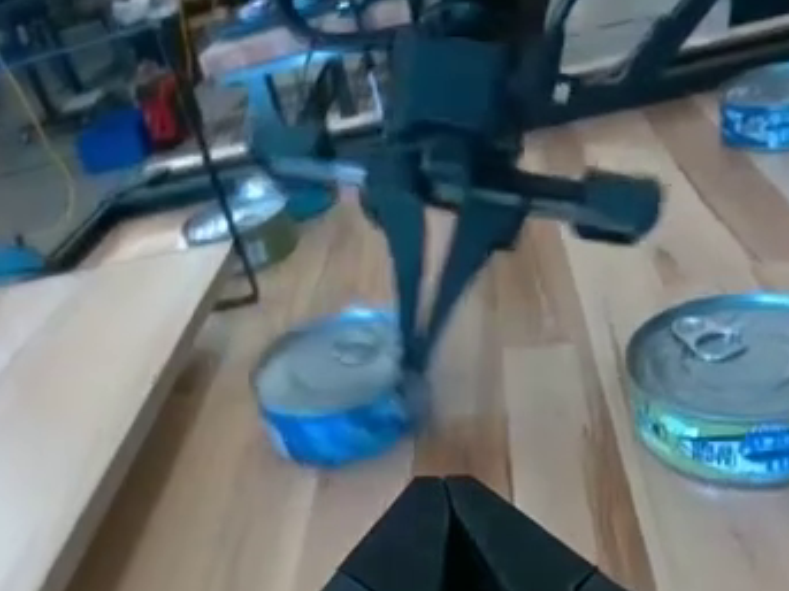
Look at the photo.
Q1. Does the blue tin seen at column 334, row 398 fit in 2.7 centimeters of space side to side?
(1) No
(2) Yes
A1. (1)

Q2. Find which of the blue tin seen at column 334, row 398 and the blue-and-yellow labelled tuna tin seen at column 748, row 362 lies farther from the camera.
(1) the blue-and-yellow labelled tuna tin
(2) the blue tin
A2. (2)

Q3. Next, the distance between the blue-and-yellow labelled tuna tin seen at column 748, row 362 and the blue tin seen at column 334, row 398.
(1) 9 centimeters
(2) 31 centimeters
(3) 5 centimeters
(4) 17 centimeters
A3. (4)

